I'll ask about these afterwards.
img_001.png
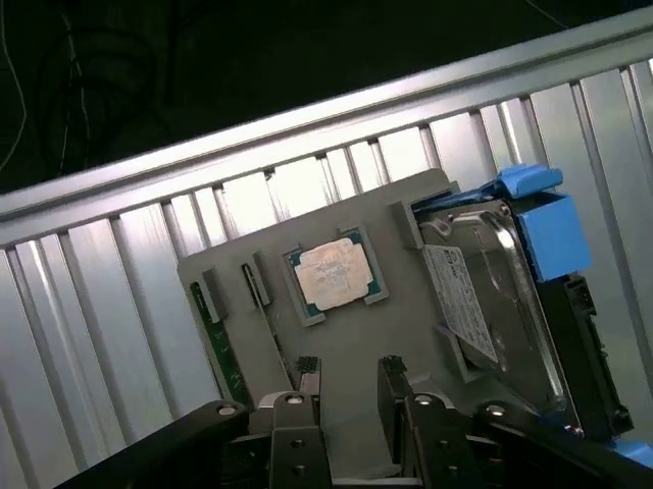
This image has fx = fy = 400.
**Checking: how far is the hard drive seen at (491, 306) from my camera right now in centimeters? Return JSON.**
{"result_cm": 18.2}

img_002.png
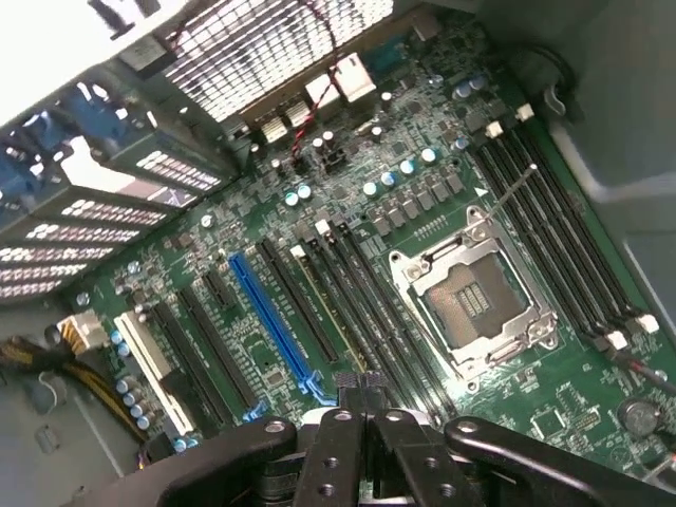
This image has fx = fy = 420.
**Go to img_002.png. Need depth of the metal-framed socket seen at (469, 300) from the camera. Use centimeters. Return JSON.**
{"result_cm": 26.2}

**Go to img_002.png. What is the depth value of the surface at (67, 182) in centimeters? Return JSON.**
{"result_cm": 16.5}

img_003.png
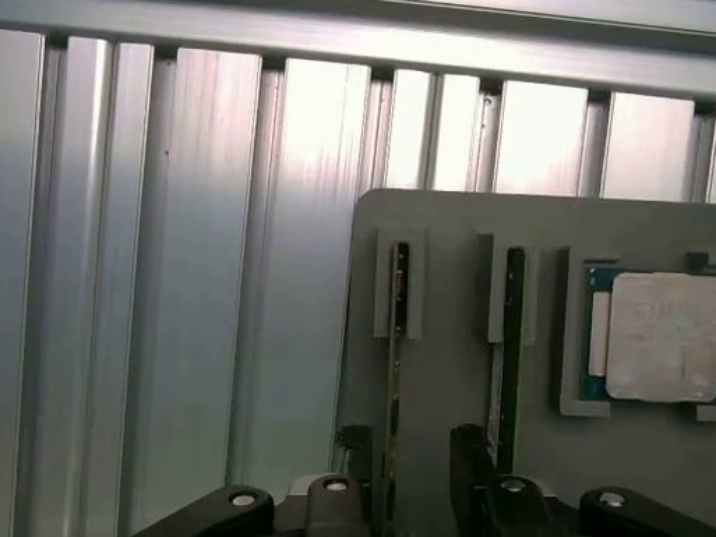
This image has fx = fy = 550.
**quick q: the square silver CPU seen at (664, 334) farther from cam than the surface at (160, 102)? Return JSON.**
{"result": false}

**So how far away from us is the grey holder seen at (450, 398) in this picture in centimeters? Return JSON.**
{"result_cm": 19.4}

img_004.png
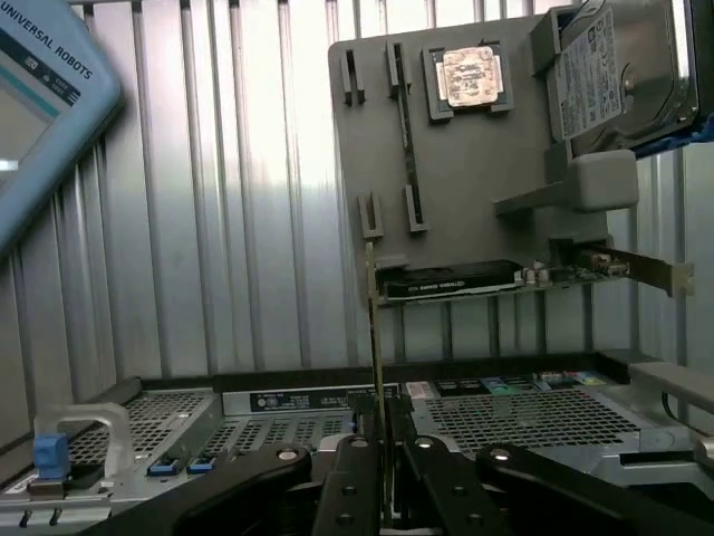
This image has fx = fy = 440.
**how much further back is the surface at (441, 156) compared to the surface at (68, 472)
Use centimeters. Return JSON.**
{"result_cm": 12.7}

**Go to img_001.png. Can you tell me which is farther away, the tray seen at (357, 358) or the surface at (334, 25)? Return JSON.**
{"result": "surface at (334, 25)"}

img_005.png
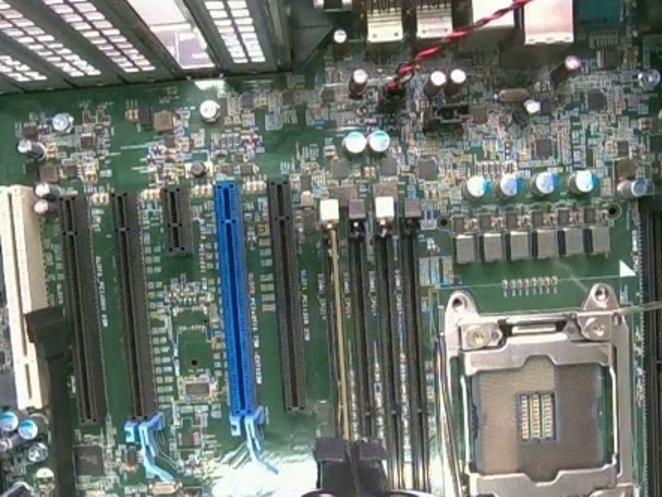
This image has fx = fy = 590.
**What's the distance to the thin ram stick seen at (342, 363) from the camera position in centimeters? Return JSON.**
{"result_cm": 23.2}

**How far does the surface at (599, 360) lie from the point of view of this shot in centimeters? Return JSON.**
{"result_cm": 23.1}

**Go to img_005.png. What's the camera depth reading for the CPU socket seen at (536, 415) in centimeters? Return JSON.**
{"result_cm": 23.4}

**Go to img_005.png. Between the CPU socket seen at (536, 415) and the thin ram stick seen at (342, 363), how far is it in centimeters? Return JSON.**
{"result_cm": 8.1}

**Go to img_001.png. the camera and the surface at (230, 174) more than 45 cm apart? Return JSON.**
{"result": false}

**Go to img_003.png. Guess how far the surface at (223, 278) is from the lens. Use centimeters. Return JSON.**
{"result_cm": 20.4}

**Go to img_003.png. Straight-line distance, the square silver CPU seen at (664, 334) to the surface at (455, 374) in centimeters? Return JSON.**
{"result_cm": 7.1}

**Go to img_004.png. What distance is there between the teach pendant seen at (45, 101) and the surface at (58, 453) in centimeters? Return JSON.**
{"result_cm": 26.2}

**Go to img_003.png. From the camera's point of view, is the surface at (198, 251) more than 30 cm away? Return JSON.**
{"result": false}

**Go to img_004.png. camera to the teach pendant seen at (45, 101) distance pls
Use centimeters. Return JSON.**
{"result_cm": 32.7}

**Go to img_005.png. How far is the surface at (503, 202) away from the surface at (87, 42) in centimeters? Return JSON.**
{"result_cm": 16.0}

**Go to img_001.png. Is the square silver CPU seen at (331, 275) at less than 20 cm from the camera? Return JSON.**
{"result": false}

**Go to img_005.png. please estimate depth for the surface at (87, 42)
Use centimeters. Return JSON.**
{"result_cm": 18.8}

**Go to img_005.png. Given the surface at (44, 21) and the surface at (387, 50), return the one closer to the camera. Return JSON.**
{"result": "surface at (44, 21)"}

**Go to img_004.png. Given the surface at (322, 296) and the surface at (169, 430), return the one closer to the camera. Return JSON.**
{"result": "surface at (169, 430)"}

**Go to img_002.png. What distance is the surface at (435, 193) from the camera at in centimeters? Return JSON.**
{"result_cm": 25.6}

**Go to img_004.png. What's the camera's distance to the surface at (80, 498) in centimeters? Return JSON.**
{"result_cm": 20.8}

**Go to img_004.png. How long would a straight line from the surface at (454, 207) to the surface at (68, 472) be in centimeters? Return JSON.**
{"result_cm": 30.2}

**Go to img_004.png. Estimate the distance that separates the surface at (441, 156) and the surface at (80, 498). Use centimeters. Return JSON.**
{"result_cm": 31.6}

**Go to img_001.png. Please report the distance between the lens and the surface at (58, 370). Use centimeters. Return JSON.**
{"result_cm": 29.6}

